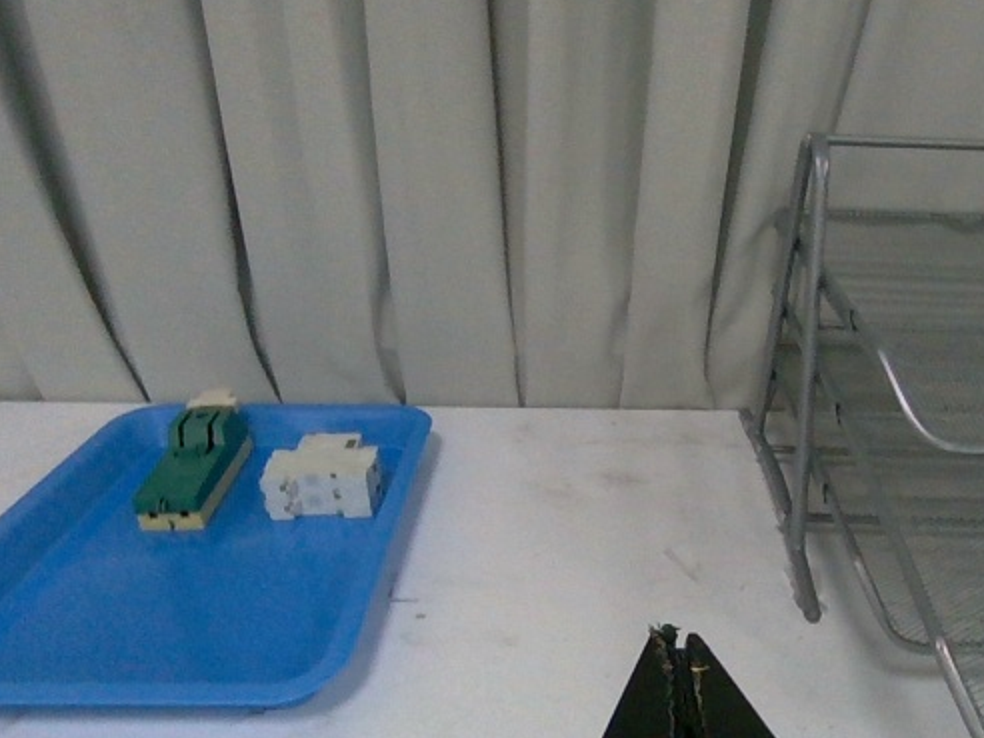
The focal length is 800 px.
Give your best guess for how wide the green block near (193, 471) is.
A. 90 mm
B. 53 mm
B
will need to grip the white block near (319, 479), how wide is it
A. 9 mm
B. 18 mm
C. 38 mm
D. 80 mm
D
